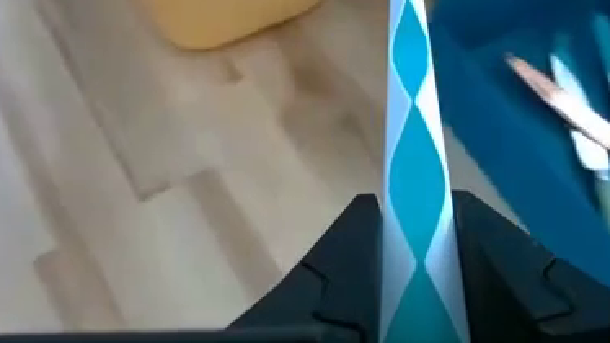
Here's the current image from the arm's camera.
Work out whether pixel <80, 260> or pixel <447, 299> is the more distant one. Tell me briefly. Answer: Pixel <80, 260>, it's more distant.
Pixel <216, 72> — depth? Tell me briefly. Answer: About 34.1 cm from the camera.
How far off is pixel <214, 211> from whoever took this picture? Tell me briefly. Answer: Roughly 30.1 cm from the viewpoint.
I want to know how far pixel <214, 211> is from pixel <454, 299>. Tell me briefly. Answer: It comes to 23.0 cm.
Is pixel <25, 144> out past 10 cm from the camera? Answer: yep
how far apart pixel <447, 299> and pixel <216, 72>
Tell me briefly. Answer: They're about 28.2 cm apart.
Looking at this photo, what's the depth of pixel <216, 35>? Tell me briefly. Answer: The camera is 32.7 cm from pixel <216, 35>.
